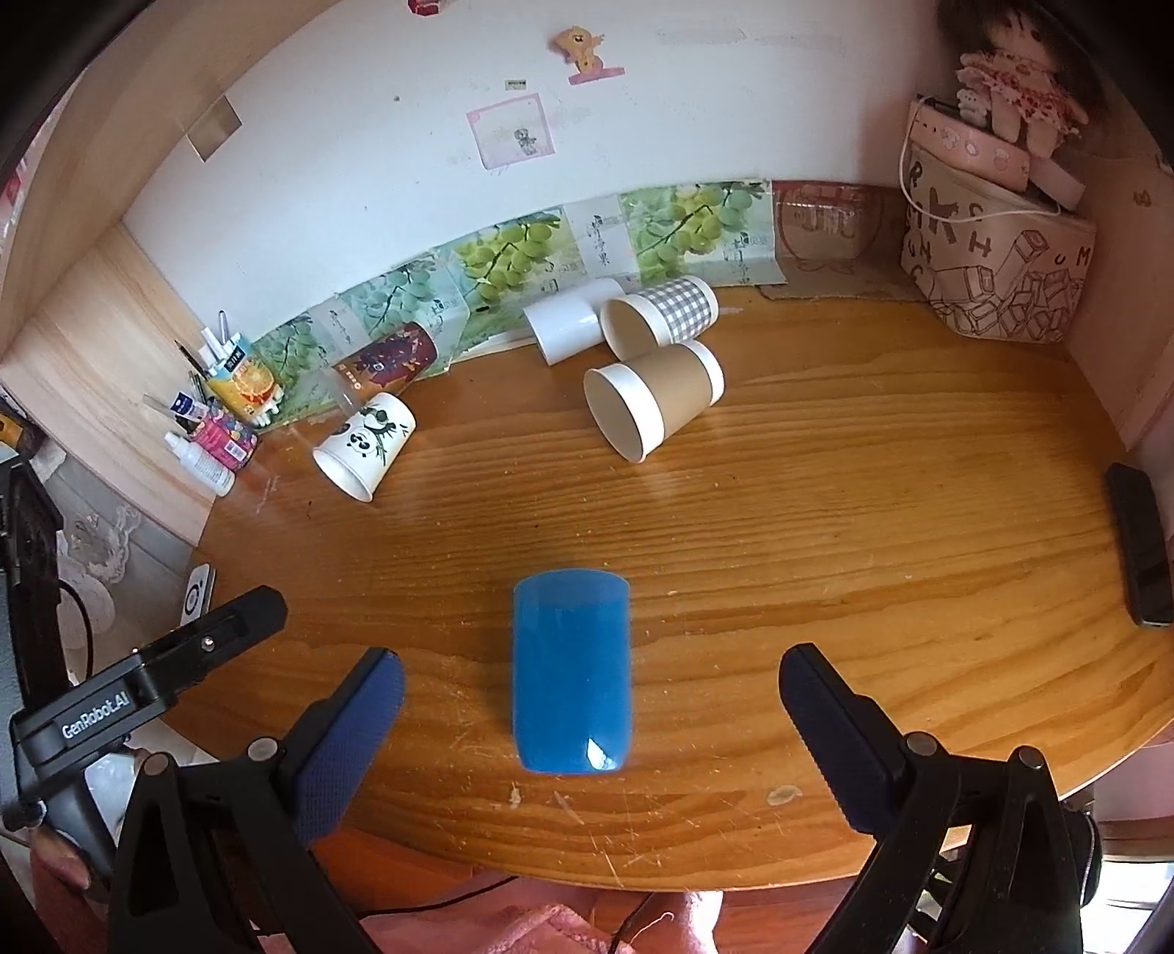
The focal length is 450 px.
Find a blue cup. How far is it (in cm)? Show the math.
Position in the image: (572, 647)
Endpoints: (513, 671), (629, 671)
Span in the image = 629 - 513 = 116 px
Real span ≈ 6.0 cm
Distance from the camera = focal length × real span / span in the image = 450 × 6.0 / 116 = 23.3 cm
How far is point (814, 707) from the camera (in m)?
0.088
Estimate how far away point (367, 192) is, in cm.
35.2
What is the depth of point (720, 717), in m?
0.232
